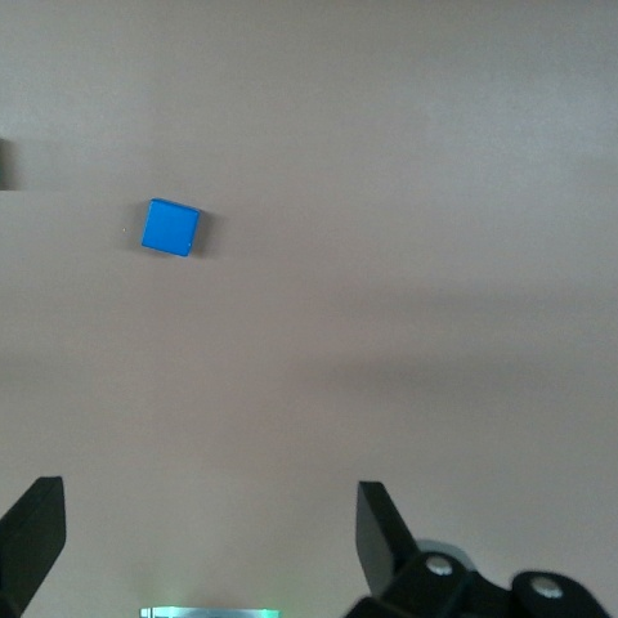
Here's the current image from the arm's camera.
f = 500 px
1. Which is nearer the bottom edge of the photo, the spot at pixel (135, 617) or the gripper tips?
The spot at pixel (135, 617) is closer to the bottom edge than the gripper tips.
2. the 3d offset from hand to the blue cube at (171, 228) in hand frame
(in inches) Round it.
Shift 3 inches to the left, 4 inches up and 14 inches forward.
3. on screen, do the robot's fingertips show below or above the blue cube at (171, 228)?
In the picture, the robot's fingertips are below the blue cube at (171, 228).
